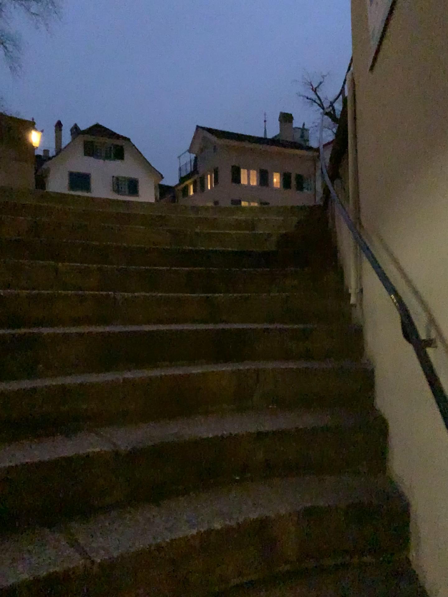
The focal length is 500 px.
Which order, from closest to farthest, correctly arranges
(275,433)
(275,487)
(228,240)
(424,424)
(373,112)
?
(424,424) → (275,487) → (275,433) → (373,112) → (228,240)

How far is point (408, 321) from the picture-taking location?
1287mm

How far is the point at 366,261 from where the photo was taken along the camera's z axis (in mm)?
2256

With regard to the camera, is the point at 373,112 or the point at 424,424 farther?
the point at 373,112

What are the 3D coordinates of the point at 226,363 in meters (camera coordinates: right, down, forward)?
(0.01, 0.32, 2.22)

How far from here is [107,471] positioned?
1.54 meters

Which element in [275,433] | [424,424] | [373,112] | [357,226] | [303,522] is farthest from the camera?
[357,226]

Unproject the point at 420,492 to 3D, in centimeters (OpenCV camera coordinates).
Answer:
(55, 56, 139)

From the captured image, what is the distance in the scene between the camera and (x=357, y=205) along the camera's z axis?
2.34 metres

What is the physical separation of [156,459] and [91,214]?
7.77ft

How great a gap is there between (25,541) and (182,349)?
3.88ft

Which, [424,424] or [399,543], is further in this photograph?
[399,543]

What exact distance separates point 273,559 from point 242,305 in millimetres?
1502

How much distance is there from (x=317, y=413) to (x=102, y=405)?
83 cm

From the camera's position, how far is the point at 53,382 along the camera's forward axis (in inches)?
72.3

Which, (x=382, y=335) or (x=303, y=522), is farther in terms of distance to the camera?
(x=382, y=335)

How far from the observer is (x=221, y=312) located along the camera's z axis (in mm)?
2676

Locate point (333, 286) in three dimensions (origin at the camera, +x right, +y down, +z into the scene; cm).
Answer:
(68, -3, 303)

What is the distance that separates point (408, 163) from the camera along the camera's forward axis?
1.48 metres

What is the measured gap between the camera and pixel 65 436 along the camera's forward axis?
1617 millimetres

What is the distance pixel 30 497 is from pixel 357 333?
1.69 m

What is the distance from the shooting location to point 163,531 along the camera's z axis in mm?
1307

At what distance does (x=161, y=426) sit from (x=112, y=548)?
544mm
